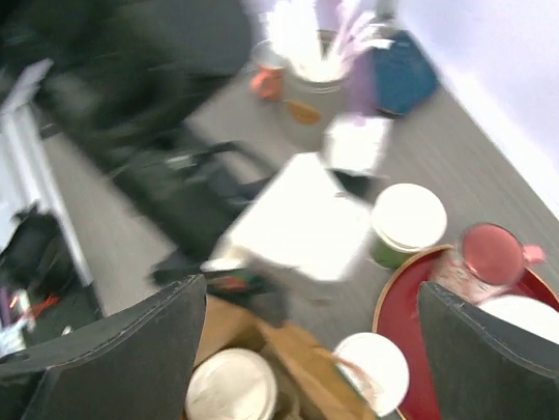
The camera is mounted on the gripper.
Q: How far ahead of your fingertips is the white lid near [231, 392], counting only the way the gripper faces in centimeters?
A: 5.5 cm.
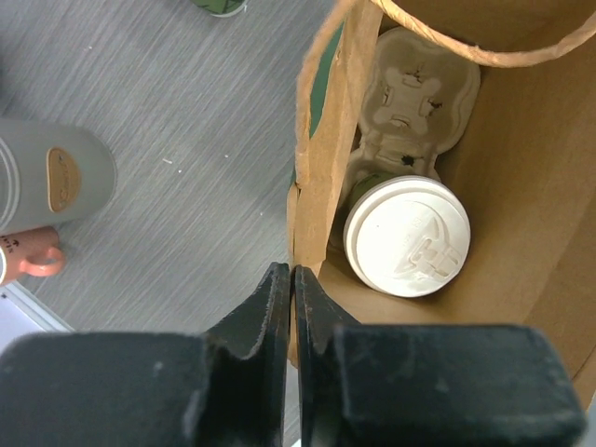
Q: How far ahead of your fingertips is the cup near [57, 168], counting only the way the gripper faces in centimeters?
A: 16.3 cm.
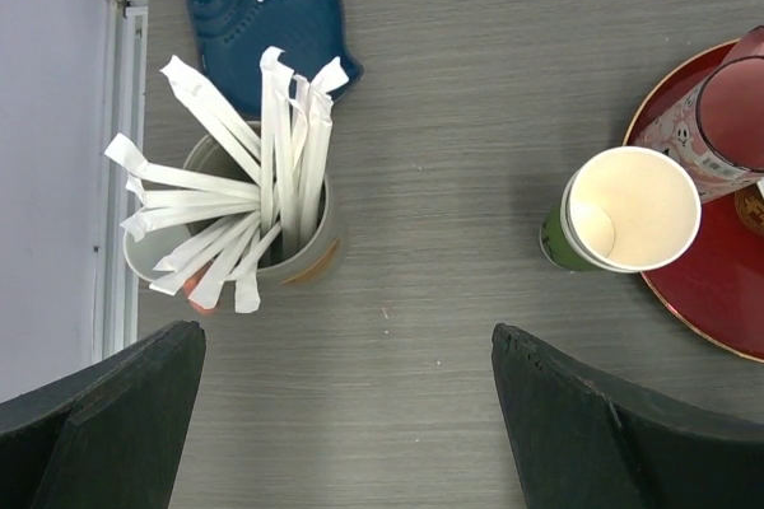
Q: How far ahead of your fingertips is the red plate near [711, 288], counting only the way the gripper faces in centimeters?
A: 19.1 cm.
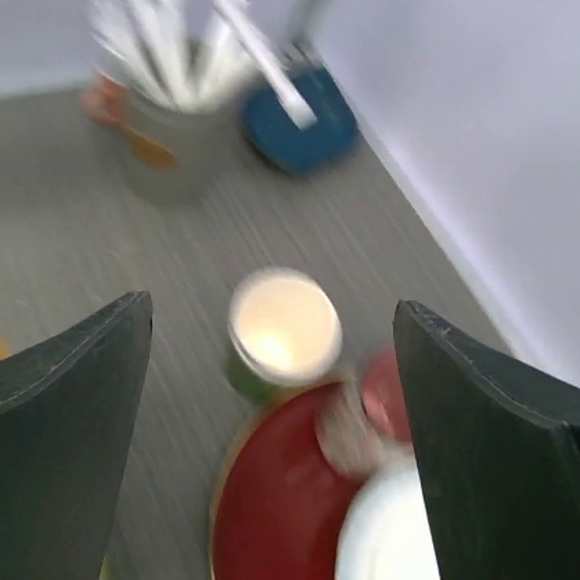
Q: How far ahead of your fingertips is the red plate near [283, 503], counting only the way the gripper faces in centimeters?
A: 5.0 cm.
